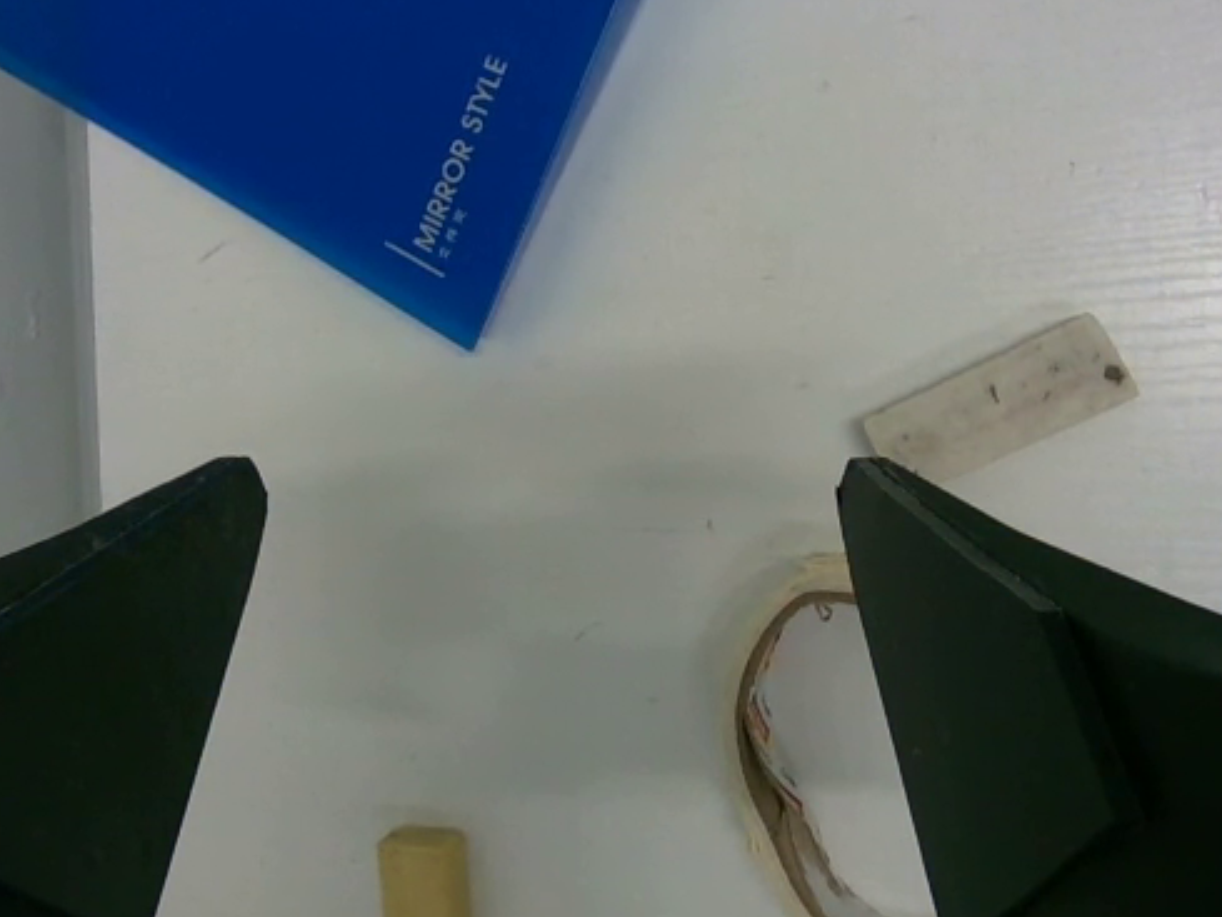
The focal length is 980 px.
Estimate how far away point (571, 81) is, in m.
0.237
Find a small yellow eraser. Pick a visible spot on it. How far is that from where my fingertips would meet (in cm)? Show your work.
Where the fingertips would meet: at (547, 478), depth ≈ 14.9 cm
Small yellow eraser: at (421, 858), depth ≈ 26.1 cm
Forward = object depth - fingertip depth = 26.1 - 14.9 = 11.2 cm
Right of the fingertips ≈ -3.8 cm
Down from the fingertips ≈ 11.5 cm
Straight-line distance = √(forward² + right² + down²) = √(11.2² + (-3.8)² + 11.5²) = 16.5 cm
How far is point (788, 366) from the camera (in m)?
0.235
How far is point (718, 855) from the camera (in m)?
0.242
